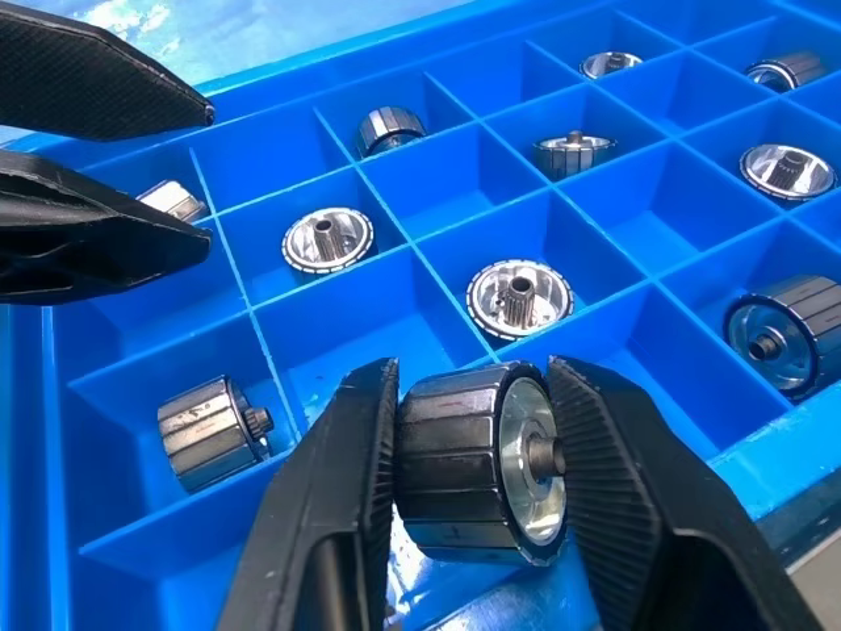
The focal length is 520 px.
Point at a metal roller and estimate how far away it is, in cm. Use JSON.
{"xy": [480, 496], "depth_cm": 8.2}
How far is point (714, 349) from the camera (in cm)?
14.4
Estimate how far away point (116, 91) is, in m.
0.132
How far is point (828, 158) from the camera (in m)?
0.195
